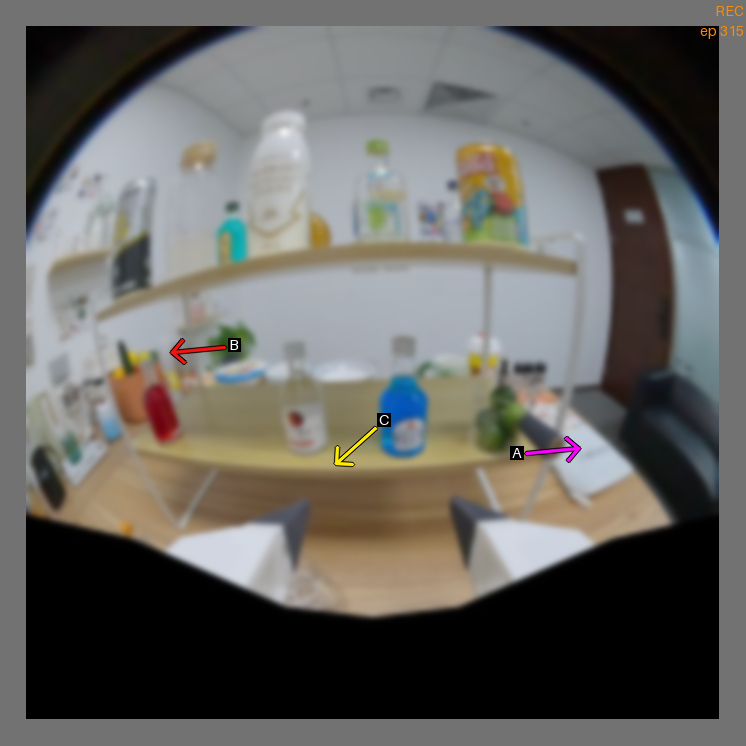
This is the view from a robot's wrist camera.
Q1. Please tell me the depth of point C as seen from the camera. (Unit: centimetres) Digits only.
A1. 22

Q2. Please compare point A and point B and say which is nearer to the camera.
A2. point A

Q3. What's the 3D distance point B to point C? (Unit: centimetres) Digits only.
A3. 69

